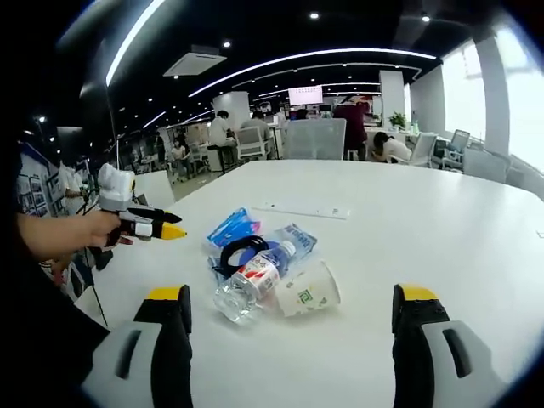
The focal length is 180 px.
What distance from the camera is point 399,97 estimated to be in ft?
12.623

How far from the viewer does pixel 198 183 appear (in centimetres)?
389.6

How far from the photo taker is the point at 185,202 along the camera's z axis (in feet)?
2.483

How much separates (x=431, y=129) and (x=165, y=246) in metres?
5.339

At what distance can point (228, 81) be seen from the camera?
4477 mm

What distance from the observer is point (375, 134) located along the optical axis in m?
2.635

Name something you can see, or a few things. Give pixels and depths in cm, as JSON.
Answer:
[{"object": "strip", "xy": [302, 210], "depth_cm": 56.1}]

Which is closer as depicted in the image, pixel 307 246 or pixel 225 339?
pixel 225 339

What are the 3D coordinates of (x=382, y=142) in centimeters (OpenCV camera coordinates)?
(156.4, -107.4, 251.5)

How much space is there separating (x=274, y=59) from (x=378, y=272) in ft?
16.391

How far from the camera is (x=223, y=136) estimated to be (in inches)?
148.48

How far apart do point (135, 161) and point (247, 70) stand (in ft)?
15.734

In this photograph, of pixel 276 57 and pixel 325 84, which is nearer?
pixel 276 57

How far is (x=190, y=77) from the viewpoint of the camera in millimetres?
3517

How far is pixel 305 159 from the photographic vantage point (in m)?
1.250

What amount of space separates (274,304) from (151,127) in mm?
7470

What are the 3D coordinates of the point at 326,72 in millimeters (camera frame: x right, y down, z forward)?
(1327, -4475, 4608)

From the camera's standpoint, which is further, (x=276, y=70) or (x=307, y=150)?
(x=276, y=70)
